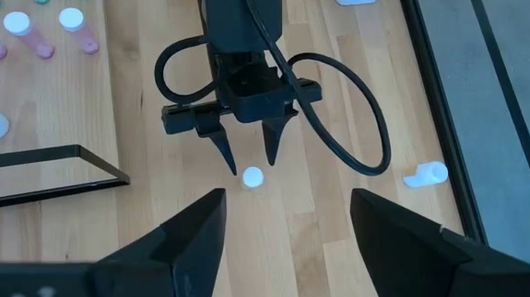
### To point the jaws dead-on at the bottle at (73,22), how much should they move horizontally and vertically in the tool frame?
The alignment correction needed for the bottle at (73,22) in the tool frame is 225 mm left and 80 mm up.

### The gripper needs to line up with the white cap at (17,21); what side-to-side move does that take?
Taken left-right from the claw, the white cap at (17,21) is located 280 mm left.

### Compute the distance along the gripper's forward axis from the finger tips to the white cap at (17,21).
The remaining forward travel before the fingers are even with the white cap at (17,21) is 269 mm.

